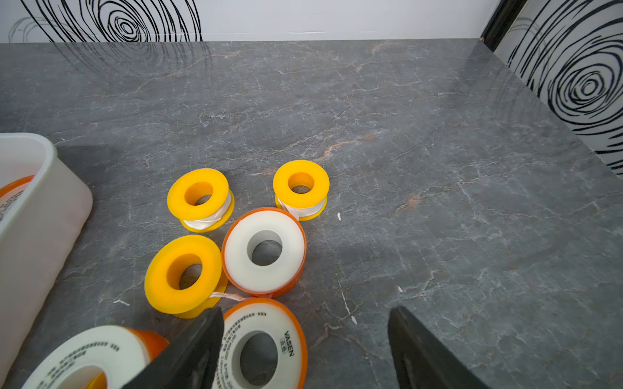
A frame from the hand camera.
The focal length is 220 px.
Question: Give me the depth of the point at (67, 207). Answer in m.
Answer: Estimated at 0.195 metres.

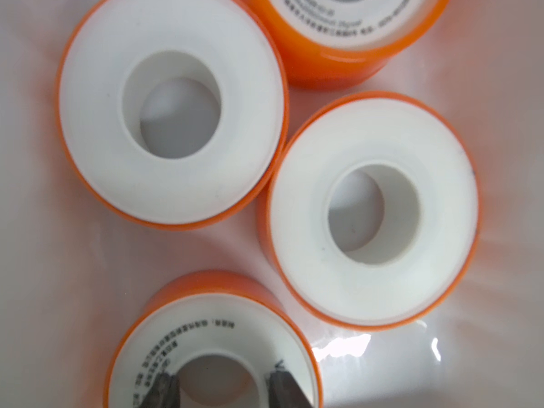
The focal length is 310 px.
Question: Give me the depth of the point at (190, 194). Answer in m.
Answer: Estimated at 0.091 metres.

